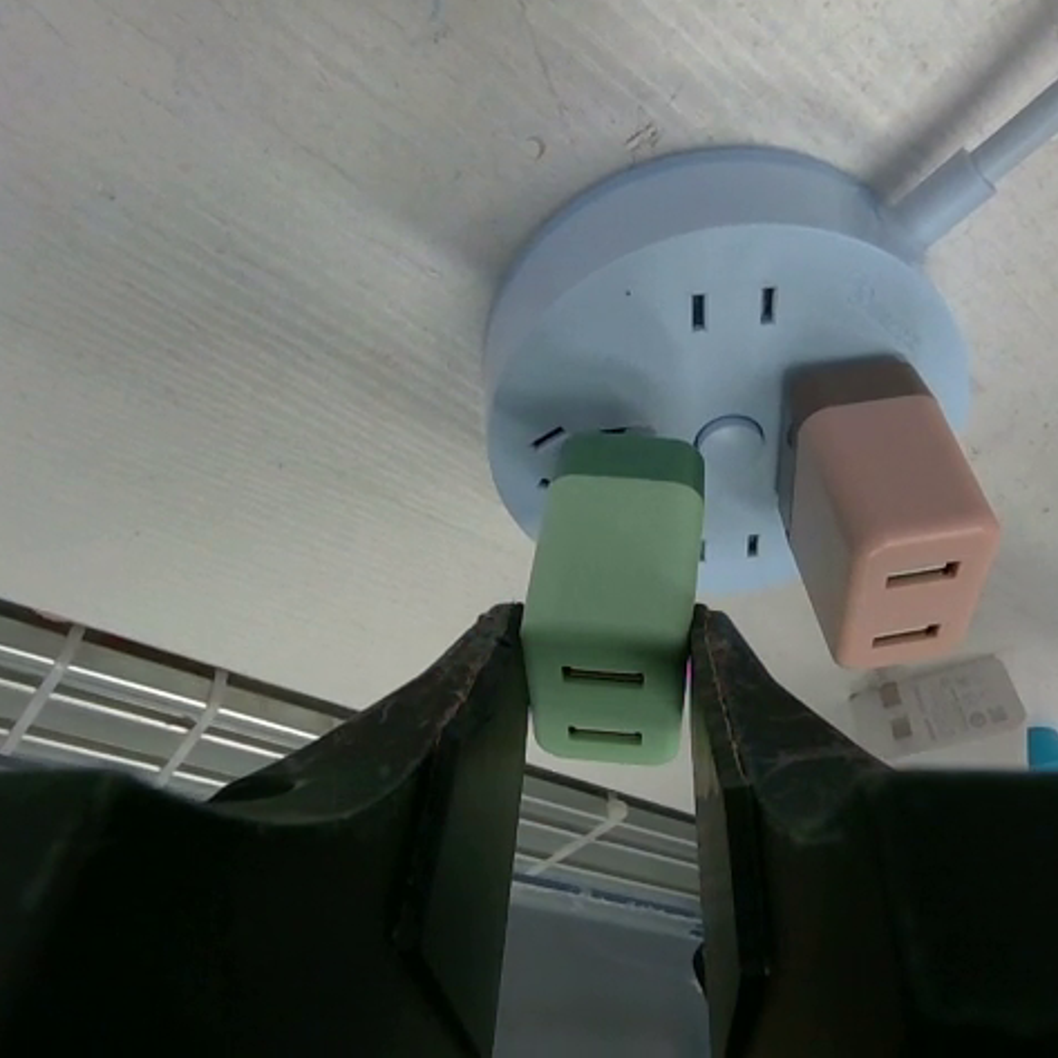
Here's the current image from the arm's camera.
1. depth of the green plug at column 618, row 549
140 mm from the camera.
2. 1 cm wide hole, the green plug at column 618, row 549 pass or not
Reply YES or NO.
NO
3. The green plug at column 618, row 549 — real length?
close to 56 mm
